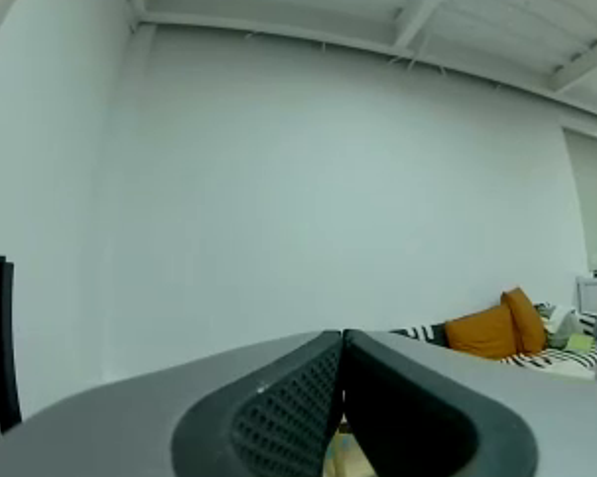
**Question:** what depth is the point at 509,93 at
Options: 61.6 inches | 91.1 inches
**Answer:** 91.1 inches

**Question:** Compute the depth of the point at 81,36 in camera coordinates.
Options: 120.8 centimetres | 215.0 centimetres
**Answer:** 120.8 centimetres

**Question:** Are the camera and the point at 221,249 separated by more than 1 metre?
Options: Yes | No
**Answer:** Yes

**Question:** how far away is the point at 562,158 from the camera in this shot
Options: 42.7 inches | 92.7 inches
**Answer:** 92.7 inches

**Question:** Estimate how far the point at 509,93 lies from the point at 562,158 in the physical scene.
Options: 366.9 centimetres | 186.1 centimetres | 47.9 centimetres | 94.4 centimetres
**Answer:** 94.4 centimetres

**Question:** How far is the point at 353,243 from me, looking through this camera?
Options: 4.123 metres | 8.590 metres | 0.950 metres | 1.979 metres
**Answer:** 1.979 metres

